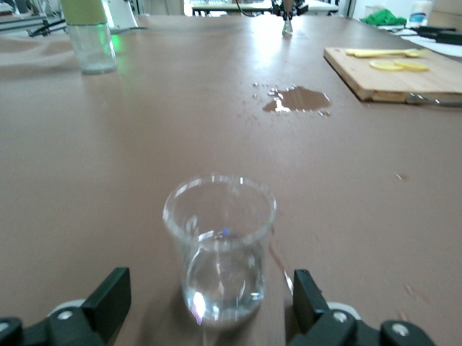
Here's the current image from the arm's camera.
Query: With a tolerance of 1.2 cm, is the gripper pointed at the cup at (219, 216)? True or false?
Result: false
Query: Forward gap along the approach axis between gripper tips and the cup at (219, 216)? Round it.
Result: 4 cm
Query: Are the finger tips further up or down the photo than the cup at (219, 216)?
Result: down
